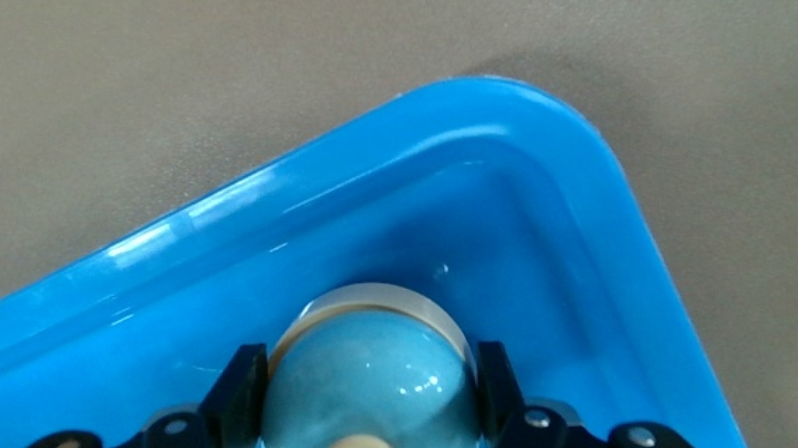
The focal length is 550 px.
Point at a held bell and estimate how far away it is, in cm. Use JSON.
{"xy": [363, 396], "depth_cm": 12.4}
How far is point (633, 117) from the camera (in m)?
0.152
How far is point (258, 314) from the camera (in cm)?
17.7
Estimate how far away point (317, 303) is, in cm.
15.3
